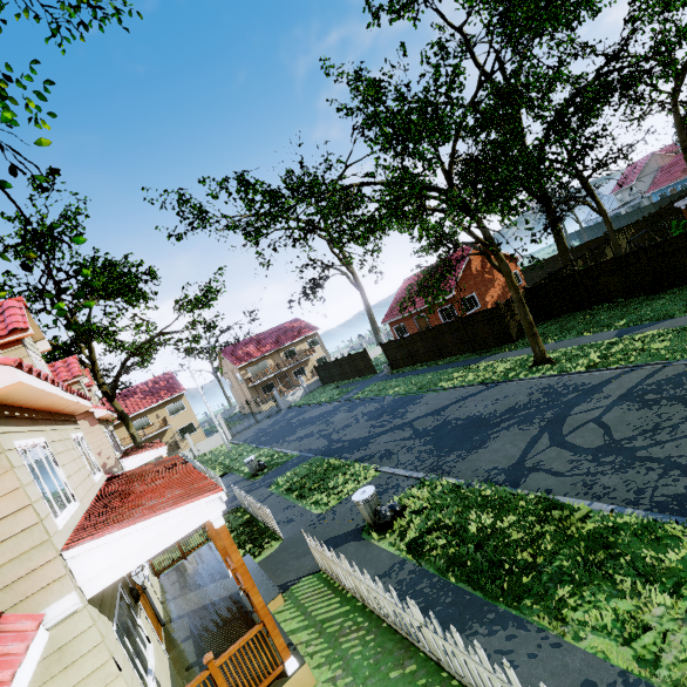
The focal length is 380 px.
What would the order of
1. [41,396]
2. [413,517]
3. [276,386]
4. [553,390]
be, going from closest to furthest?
[41,396], [413,517], [553,390], [276,386]

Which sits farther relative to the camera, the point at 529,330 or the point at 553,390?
the point at 529,330

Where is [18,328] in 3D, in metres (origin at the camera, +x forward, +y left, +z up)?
(9.42, 7.92, 0.35)

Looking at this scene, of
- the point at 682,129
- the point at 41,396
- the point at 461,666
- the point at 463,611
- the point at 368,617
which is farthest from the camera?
the point at 682,129

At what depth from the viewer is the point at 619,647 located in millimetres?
4569

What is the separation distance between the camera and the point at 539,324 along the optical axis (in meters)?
22.2

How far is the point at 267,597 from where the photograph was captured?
8.57 m

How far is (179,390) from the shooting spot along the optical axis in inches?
1814

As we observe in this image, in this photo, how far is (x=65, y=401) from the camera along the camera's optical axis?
326 inches

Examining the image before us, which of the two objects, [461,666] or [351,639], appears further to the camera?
[351,639]

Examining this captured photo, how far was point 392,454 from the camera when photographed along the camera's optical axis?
1441 centimetres

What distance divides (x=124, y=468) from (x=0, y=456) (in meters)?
15.3

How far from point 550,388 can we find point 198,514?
12336mm

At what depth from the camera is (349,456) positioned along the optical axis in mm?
16463

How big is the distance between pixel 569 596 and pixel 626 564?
1.01 meters

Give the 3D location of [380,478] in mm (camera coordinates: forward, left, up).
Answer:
(12733, -1279, -4616)

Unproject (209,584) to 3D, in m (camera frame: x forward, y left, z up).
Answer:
(10.00, 3.51, -6.35)

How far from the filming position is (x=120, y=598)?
690cm

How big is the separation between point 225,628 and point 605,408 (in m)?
10.9

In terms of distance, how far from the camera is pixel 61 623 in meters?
4.83

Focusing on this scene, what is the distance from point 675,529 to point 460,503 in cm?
424

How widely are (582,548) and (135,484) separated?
30.1 ft
